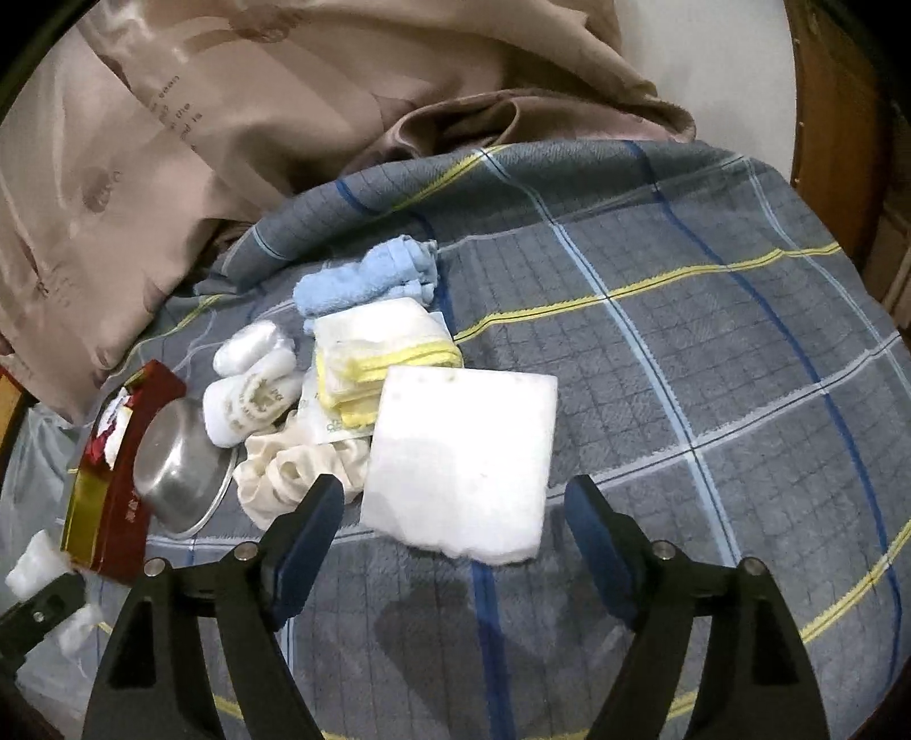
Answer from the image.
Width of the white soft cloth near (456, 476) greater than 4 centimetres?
Yes
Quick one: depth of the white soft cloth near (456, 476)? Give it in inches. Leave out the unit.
5
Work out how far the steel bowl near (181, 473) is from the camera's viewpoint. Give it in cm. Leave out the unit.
18
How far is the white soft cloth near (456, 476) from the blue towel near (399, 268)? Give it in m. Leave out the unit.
0.15
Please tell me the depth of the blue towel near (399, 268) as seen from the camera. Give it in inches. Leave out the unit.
9
